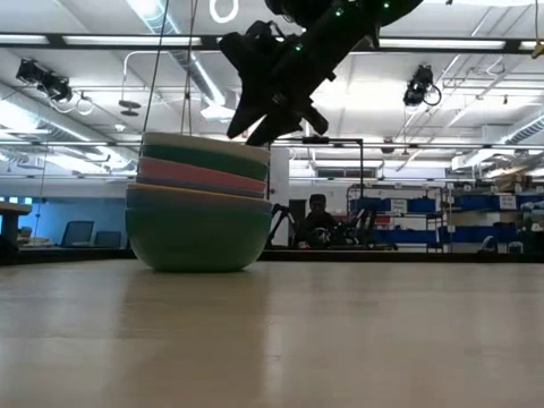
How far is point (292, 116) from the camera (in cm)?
48.7
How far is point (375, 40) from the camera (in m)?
0.43
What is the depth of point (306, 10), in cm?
44.3
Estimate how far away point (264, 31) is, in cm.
45.2
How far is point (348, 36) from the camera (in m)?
0.43
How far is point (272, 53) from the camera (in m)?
0.45
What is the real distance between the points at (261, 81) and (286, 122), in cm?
8.9
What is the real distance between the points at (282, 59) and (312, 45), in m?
0.04
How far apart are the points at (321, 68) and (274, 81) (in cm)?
5.7
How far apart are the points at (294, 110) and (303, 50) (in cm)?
8.2
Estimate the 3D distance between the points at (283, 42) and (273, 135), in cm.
11.4
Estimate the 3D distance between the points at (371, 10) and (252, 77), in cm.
17.3
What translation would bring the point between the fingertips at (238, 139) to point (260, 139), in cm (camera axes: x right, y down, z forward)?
2.8, -0.1, 0.4
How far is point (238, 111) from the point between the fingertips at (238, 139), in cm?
4.1
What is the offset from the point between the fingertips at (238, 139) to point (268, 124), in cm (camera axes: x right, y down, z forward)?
3.7, -2.2, 0.8
